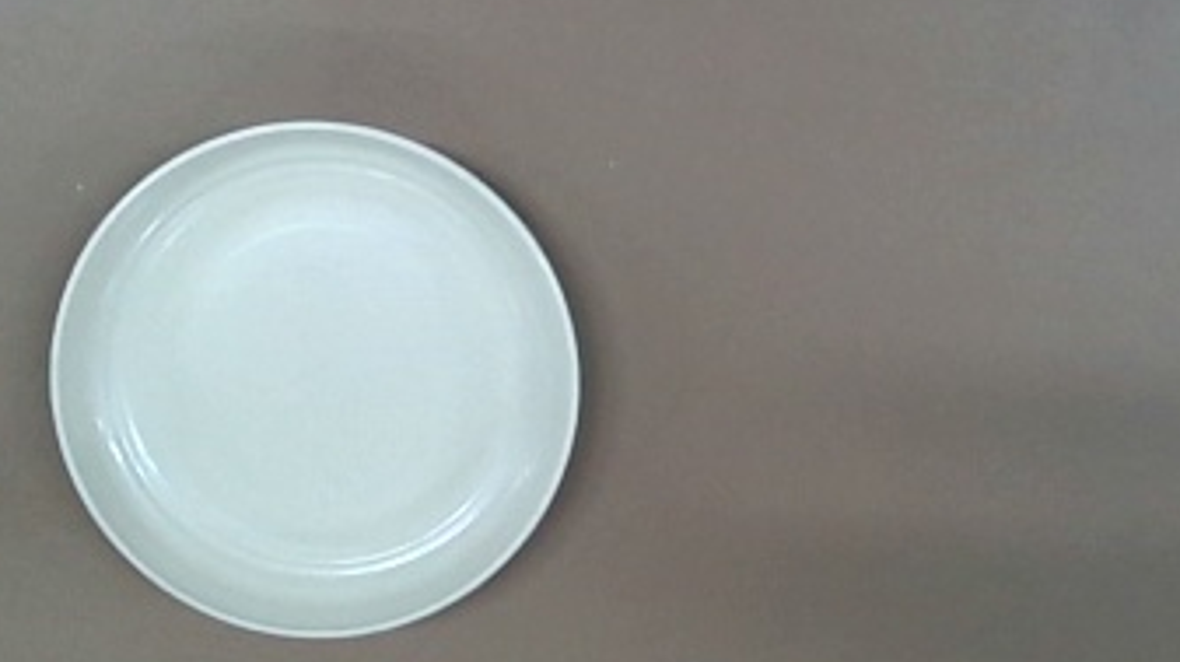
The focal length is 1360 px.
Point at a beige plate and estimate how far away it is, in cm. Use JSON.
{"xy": [316, 380], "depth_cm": 53.0}
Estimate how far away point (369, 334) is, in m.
0.528
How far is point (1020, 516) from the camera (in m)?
0.544
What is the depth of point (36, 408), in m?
0.536
